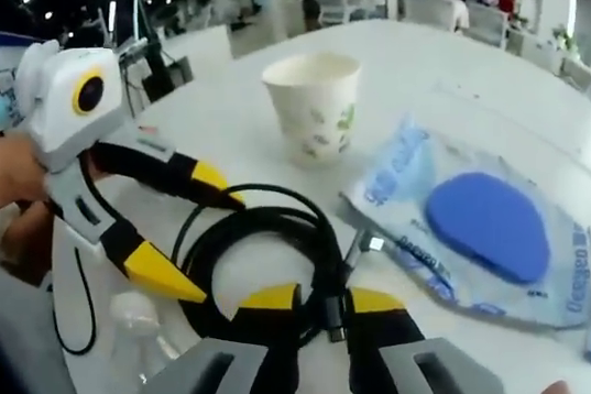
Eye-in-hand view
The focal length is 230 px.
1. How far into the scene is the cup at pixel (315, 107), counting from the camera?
5.7in
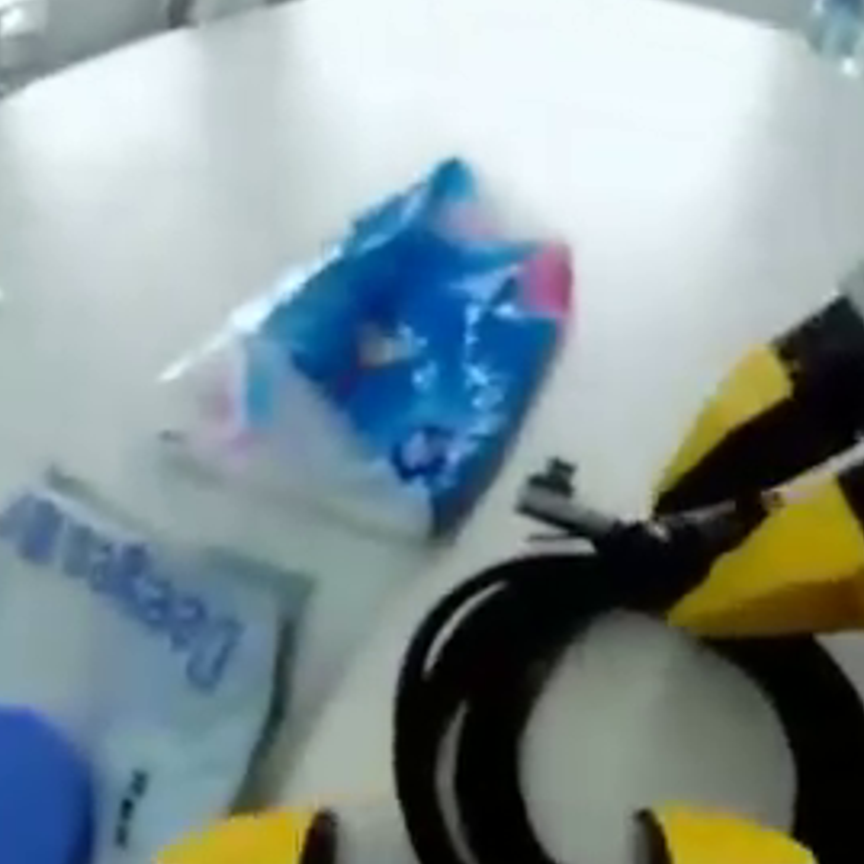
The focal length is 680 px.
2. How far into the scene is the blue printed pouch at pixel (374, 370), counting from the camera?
7.4in
